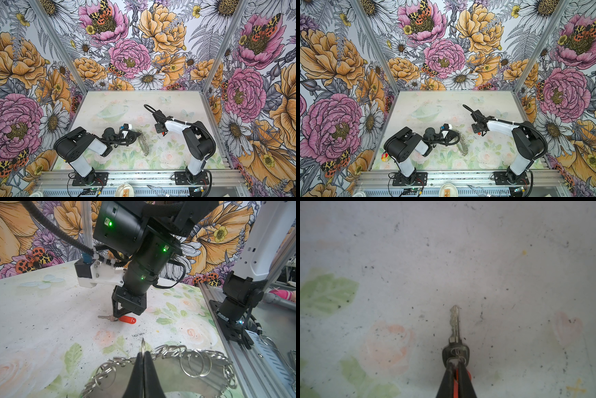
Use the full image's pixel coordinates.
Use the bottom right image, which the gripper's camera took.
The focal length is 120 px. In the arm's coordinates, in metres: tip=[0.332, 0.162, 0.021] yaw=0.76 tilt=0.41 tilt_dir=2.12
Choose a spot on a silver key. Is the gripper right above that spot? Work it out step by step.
Silver key: pixel (455, 324)
Spot straight below the gripper: (453, 360)
Error right in the picture ≈ 0.003 m
Error up in the picture ≈ 0.031 m
Picture right, in the arm's axes = (cos(yaw), sin(yaw)) = (cos(0.76), sin(0.76)) = (0.725, 0.689)
Picture up, in the arm's axes = (-sin(yaw), cos(yaw)) = (-0.689, 0.725)
Move = error right × picture right + error up × picture up = 0.003 × (0.725, 0.689) + 0.031 × (-0.689, 0.725) = (-0.019, 0.025) m
Goal = tip + move = (0.332, 0.162) + (-0.019, 0.025) = (0.313, 0.187) m
Length of the move = √((-0.019)² + 0.025²) = 0.031 m
Lined up (within 0.02 m)? 0.031 ≥ 0.02, so no
